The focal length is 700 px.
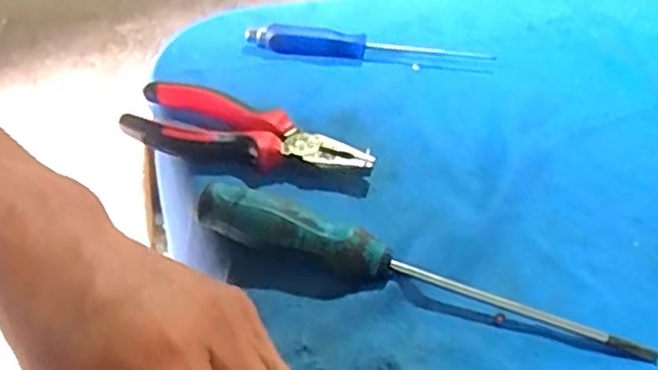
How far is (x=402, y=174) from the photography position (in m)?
0.449

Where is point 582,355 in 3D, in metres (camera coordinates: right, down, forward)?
(0.132, 0.089, 0.362)

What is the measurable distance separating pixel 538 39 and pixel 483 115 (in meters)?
0.132

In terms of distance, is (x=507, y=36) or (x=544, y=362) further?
(x=507, y=36)

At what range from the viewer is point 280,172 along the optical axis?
1.416 feet

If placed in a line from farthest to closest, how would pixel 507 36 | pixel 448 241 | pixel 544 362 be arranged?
pixel 507 36
pixel 448 241
pixel 544 362

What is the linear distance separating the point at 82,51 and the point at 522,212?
142.1cm

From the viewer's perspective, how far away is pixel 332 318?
35.9 centimetres

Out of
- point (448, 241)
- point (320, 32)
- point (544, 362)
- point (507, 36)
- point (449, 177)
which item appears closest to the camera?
point (544, 362)

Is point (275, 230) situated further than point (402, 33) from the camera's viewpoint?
No

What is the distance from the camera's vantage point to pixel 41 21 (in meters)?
1.713

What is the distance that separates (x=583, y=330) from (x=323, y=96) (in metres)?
0.236

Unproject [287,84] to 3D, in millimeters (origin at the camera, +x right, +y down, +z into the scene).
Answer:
(-30, -74, 511)

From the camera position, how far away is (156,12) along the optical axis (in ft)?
5.636

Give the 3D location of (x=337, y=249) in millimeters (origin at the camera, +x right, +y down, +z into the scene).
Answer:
(5, 34, 368)

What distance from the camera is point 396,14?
1.975 feet

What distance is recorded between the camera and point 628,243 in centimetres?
41.9

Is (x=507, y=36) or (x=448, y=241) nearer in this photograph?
(x=448, y=241)

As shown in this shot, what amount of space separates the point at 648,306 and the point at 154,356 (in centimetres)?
28.8

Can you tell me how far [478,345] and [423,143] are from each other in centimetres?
16.0

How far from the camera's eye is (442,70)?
0.541 m

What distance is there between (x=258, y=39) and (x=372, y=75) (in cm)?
9.2

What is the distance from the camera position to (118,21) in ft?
5.587
